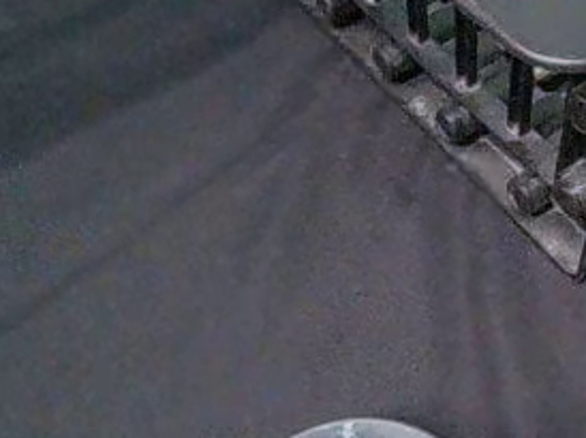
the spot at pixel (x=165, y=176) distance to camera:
10.2in
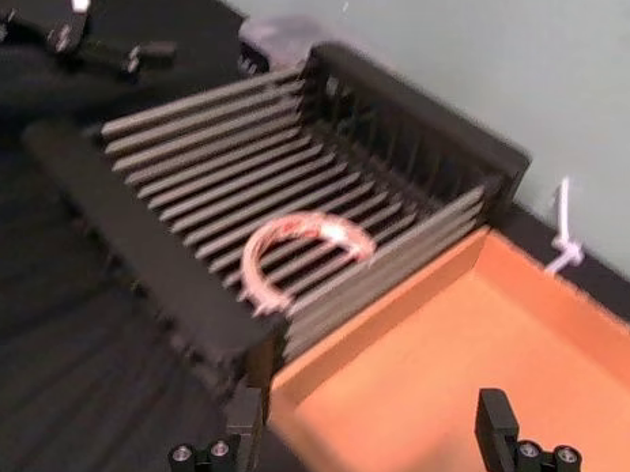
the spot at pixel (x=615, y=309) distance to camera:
15.0in
